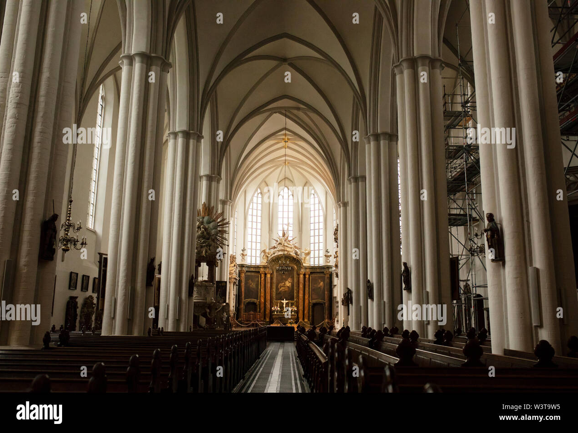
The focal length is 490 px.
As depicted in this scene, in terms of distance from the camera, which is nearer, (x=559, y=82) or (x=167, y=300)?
(x=559, y=82)

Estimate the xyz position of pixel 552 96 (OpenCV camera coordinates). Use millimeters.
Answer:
(3362, -1530, 6247)

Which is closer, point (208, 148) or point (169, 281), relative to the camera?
point (169, 281)

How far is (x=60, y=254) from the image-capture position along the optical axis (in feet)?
48.3

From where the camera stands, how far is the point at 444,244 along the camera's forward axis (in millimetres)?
10223

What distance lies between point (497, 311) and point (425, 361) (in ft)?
5.56

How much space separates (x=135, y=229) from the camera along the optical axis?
10.0 meters

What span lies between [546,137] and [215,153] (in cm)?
1668

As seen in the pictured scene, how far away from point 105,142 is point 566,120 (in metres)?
14.6

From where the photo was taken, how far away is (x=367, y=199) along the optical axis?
15.8m

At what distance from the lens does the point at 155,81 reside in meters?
10.8

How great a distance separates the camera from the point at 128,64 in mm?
10862

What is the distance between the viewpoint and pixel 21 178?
5.89m

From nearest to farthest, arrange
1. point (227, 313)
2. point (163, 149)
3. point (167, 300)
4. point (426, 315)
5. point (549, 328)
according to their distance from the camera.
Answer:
point (549, 328), point (426, 315), point (167, 300), point (227, 313), point (163, 149)

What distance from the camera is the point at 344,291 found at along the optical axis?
24.0 meters

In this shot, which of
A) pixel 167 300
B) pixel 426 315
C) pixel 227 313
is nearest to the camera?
pixel 426 315

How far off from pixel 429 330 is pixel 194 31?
36.1 feet

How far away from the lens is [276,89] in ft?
74.8

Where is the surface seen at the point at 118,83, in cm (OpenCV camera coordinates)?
(-636, -496, 1824)

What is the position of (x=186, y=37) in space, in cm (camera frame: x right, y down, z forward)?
(-312, -543, 1480)

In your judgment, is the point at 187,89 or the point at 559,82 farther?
the point at 187,89

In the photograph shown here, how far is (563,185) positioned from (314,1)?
487 inches

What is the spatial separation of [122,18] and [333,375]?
10.1 meters
